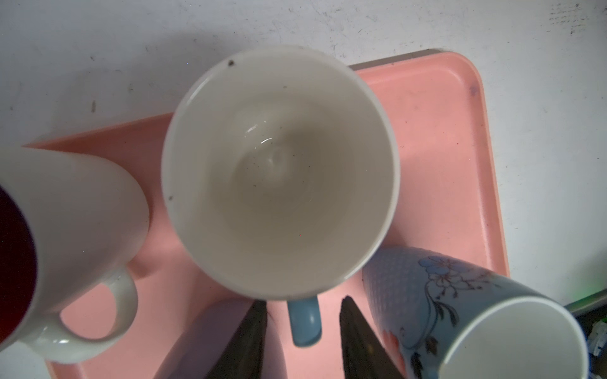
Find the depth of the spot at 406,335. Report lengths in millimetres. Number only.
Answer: 109
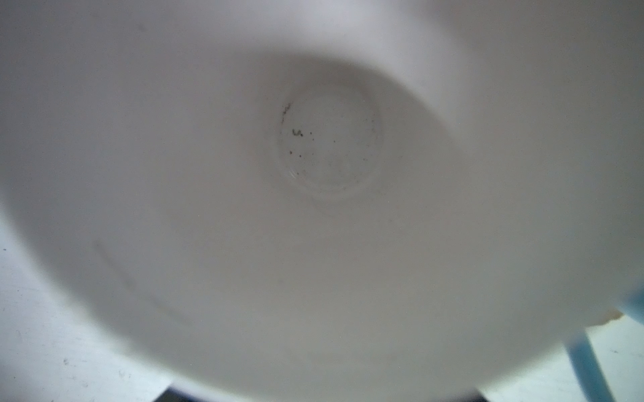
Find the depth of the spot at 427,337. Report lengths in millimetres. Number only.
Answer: 68
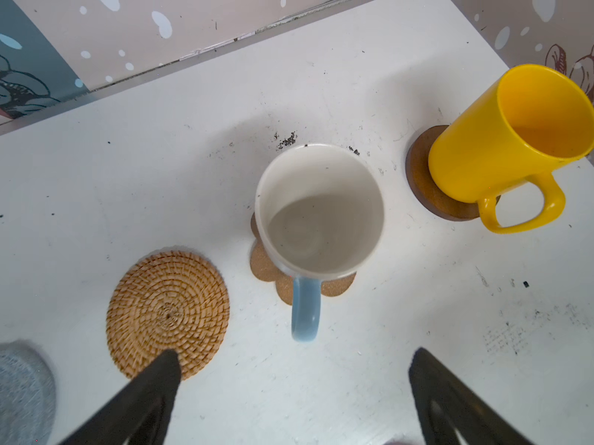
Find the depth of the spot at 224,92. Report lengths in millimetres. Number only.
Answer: 299
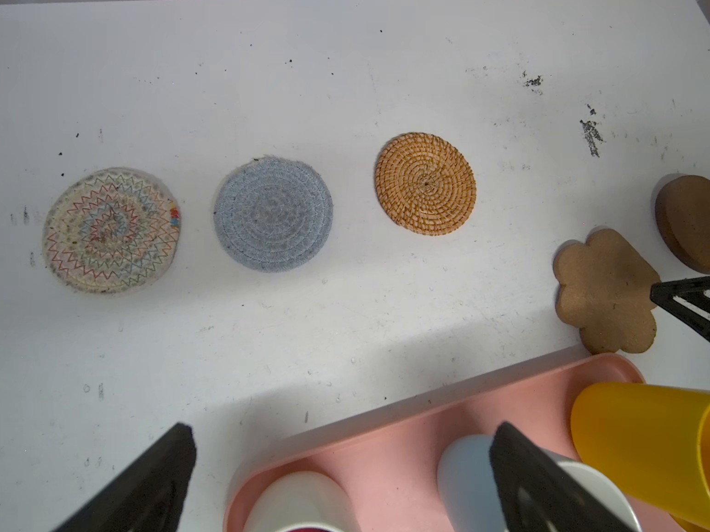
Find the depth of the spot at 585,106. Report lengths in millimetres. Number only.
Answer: 392
